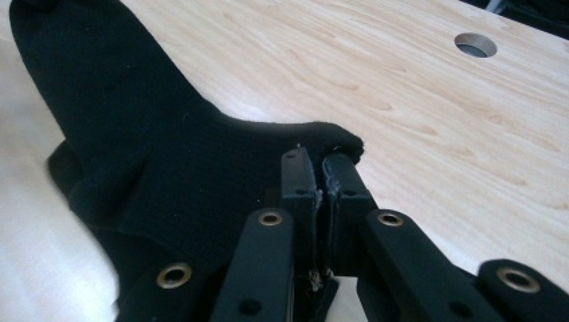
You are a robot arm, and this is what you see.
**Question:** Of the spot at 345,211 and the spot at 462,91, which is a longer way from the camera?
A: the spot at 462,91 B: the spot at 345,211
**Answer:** A

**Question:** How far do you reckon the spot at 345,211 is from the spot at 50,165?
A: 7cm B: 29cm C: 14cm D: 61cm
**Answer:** B

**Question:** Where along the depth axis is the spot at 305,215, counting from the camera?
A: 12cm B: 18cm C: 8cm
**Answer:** C

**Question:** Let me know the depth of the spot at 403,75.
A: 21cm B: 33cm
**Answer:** B

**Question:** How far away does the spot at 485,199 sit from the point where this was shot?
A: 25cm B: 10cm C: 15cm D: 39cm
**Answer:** A

